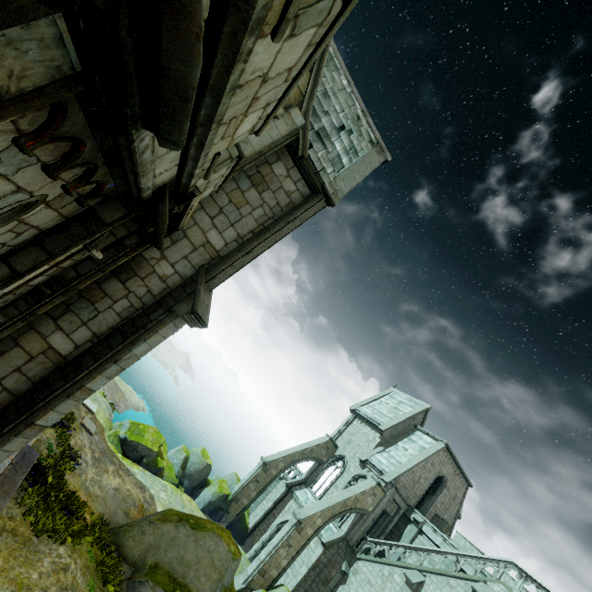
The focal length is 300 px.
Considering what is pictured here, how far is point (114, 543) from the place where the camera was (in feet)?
42.5

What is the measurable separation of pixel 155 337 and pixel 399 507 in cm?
2630

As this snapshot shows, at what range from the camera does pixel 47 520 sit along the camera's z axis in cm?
1072

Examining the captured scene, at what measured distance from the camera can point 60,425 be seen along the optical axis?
15.3m

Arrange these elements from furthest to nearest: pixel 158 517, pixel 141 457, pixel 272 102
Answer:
pixel 141 457, pixel 158 517, pixel 272 102

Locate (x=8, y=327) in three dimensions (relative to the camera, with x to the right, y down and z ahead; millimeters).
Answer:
(-6273, 697, 6465)

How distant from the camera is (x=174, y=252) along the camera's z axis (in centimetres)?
816

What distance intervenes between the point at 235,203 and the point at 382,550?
28312mm

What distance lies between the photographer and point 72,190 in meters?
2.89

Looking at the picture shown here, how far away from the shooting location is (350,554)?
21.7 m

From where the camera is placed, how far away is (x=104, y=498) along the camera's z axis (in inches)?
584

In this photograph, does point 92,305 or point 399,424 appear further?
point 399,424

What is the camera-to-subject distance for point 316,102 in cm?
1048

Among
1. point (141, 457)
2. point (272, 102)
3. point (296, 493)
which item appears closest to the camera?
point (272, 102)

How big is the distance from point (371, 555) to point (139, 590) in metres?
16.4

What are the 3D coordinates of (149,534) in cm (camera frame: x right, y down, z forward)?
(-676, 1099, 1366)

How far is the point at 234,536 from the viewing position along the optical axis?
25.2 metres

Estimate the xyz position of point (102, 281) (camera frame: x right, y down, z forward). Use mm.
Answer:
(-4900, -363, 7484)

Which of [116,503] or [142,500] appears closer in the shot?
[116,503]

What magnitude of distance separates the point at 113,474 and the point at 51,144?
2052 cm

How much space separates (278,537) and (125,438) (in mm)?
12344

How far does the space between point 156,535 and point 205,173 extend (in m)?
16.5
